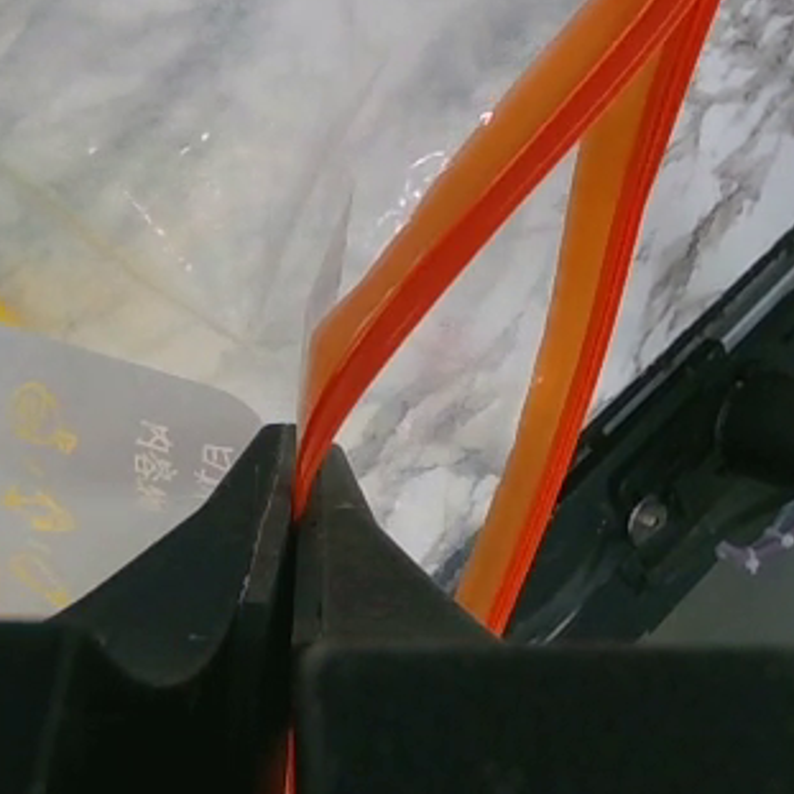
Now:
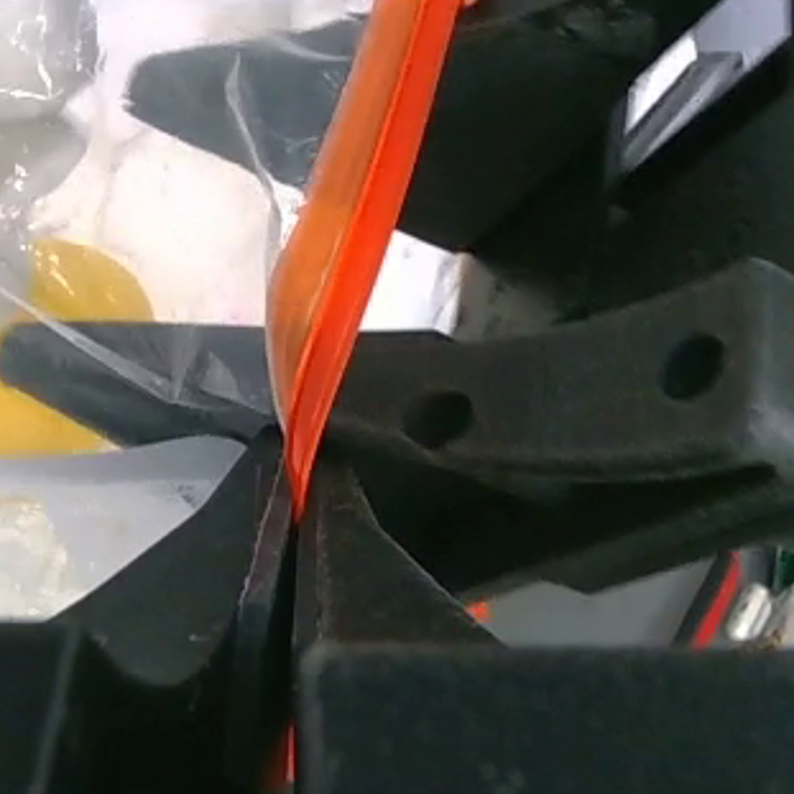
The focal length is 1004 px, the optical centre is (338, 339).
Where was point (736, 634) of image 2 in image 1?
out of view
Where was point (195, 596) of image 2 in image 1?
on the gripper
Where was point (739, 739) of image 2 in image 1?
on the gripper
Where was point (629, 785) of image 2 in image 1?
on the gripper
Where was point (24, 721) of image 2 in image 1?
on the gripper
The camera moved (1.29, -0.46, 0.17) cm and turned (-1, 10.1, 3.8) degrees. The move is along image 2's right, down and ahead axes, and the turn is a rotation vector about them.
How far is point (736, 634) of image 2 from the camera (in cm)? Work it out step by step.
In image 1: out of view, so can't triangulate
Depth by eye ≈ 89.6 cm
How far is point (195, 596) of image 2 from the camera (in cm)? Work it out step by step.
In image 1: it moves with the camera, so can't triangulate
Depth by eye ≈ 8.6 cm
